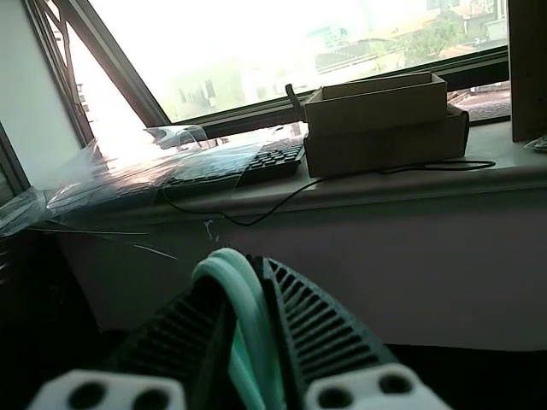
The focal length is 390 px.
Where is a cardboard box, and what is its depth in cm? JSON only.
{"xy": [365, 106], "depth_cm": 41.5}
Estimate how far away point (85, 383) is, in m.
0.075
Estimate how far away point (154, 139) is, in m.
0.708
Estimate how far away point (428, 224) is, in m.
0.435
